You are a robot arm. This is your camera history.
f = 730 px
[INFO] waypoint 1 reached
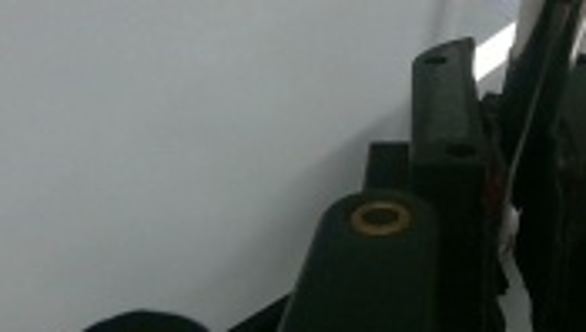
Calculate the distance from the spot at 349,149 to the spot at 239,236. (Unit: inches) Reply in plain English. Around 0.9 inches, point to point.
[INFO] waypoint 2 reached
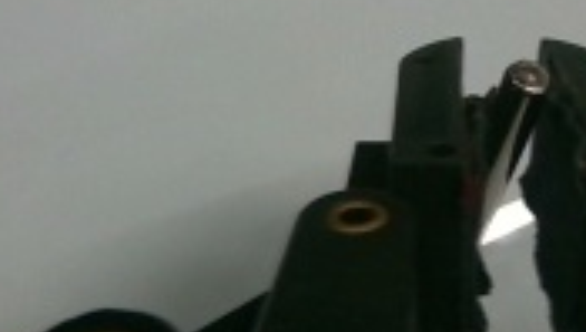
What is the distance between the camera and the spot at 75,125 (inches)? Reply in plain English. The depth is 6.3 inches.
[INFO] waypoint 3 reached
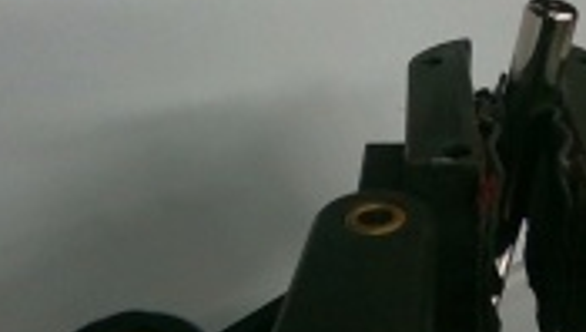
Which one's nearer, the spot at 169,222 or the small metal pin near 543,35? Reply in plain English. The small metal pin near 543,35 is nearer.
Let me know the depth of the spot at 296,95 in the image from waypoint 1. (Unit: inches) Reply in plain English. About 5.2 inches from the camera.
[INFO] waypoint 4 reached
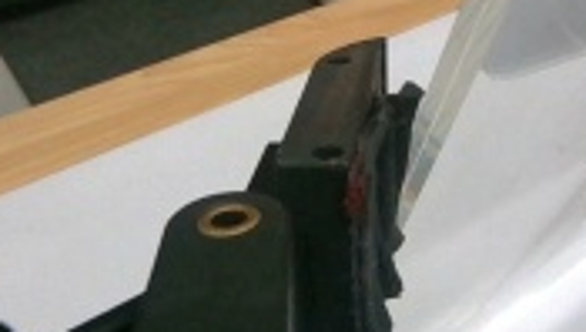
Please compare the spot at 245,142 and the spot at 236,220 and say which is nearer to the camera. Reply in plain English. It looks like the spot at 236,220 is nearer.
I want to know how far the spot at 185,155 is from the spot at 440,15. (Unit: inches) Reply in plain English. About 9.1 inches apart.
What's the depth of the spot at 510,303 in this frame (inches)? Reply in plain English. It's 11.3 inches away.
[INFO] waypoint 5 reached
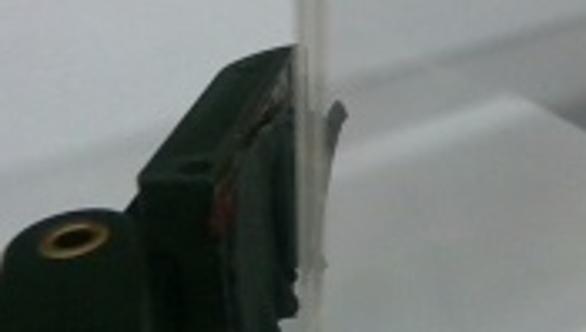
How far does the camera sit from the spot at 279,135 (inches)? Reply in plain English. 3.3 inches from the camera.
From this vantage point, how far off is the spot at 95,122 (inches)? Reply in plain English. Around 10.1 inches.
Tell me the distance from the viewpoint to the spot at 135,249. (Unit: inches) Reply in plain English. Maybe 2.8 inches.
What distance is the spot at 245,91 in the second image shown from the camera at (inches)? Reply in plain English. It's about 6.7 inches away.
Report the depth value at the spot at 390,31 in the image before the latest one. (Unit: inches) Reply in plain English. The camera is 19.5 inches from the spot at 390,31 in the image before the latest one.
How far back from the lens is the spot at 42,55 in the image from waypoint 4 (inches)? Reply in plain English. Somewhere near 66.2 inches.
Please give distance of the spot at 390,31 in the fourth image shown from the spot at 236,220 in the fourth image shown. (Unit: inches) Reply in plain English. Somewhere around 17.3 inches.
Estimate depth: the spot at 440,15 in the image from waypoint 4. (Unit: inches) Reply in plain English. About 20.2 inches.
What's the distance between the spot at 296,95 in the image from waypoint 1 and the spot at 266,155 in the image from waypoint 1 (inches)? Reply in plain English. approx 0.5 inches
